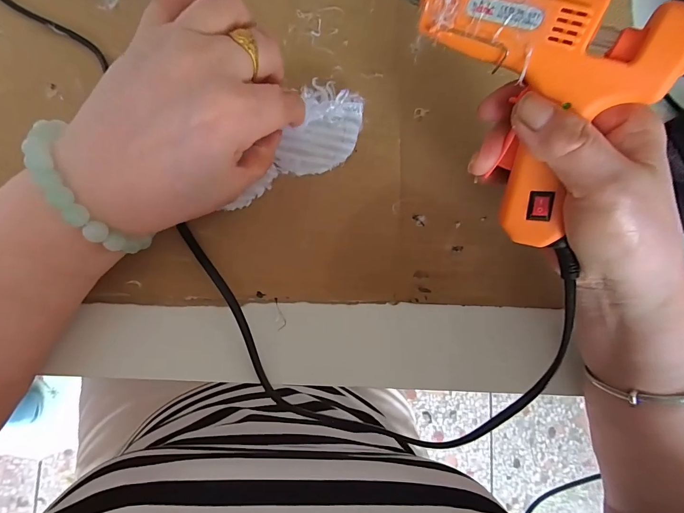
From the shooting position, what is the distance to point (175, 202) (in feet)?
0.549

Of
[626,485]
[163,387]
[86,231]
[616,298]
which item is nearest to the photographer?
[86,231]

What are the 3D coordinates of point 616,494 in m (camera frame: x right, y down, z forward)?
(0.180, 0.156, 0.251)

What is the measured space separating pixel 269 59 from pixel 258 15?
87mm

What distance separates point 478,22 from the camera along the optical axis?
6.69 inches

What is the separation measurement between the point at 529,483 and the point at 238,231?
47.70 inches

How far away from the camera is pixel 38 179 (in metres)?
0.148

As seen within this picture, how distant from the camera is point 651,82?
15.9cm

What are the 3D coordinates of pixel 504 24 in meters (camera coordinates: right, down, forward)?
(0.071, -0.102, 0.167)

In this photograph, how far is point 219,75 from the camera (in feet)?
0.510

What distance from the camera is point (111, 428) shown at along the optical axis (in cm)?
42.4

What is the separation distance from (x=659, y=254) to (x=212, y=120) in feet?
0.678

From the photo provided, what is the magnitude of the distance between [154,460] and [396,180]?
0.210 m

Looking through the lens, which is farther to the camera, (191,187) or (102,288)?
(102,288)

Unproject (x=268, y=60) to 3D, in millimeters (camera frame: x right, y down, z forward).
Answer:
(-37, -95, 179)

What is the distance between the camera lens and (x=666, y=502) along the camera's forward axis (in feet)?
0.734

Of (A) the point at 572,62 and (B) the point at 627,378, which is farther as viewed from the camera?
(B) the point at 627,378

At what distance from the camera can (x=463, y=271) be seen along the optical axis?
10.09 inches

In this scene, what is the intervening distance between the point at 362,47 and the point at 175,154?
0.541 ft

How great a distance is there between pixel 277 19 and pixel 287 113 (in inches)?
4.03

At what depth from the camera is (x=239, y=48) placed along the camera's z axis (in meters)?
0.165

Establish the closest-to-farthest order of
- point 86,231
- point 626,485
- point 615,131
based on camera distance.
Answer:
point 86,231 < point 615,131 < point 626,485

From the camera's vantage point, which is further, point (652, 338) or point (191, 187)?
point (652, 338)
